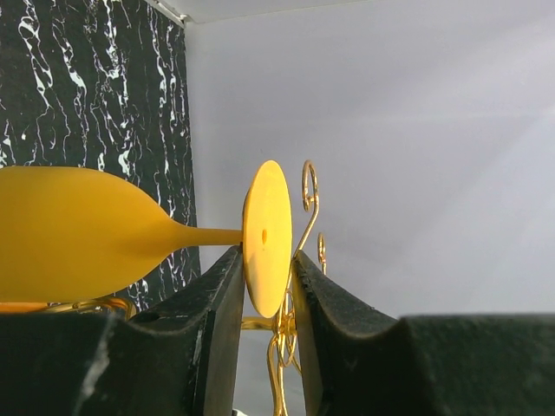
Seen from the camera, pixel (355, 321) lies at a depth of 72 mm.
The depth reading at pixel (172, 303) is 85 mm.
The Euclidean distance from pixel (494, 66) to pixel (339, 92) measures 290 mm.
